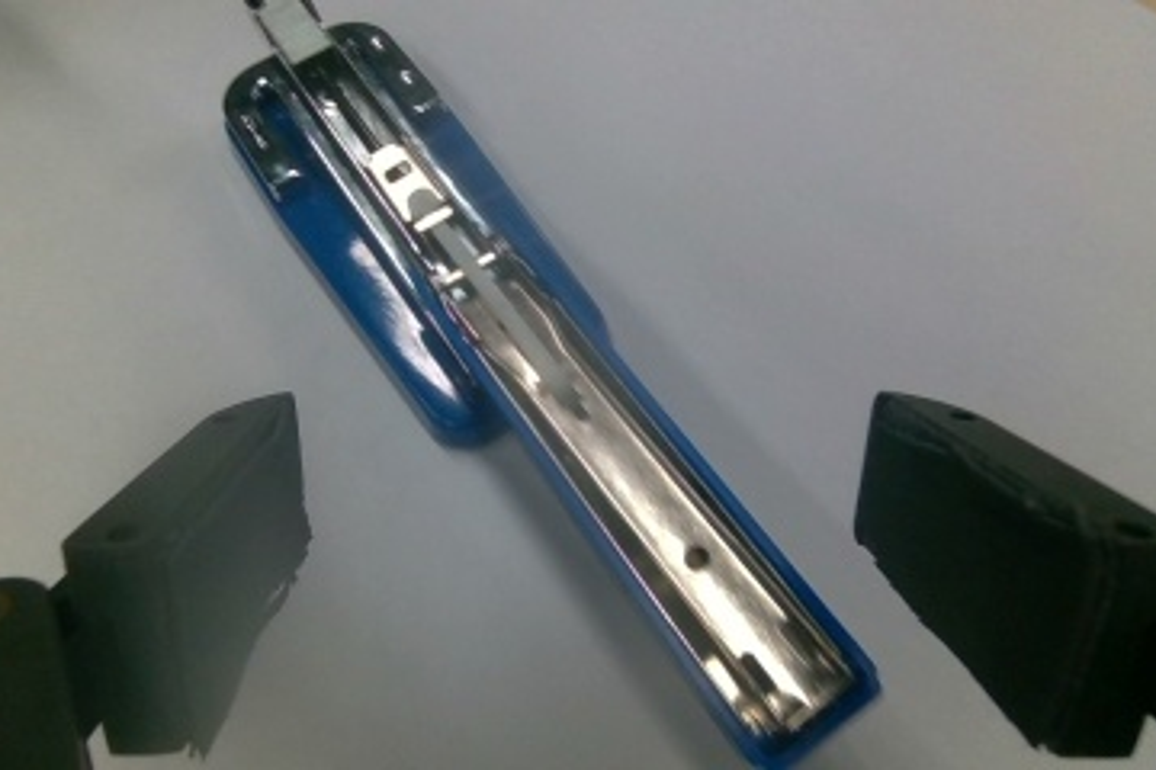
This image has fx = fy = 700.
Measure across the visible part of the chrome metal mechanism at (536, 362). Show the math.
Physical span ≈ 2.0 cm
Edge pixels: (503, 389), (581, 327)
Apparent span = √((581 − 503)² + (389 − 327)²) = 100 px
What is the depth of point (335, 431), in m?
0.17
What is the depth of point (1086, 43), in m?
0.20
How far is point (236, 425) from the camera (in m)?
0.09
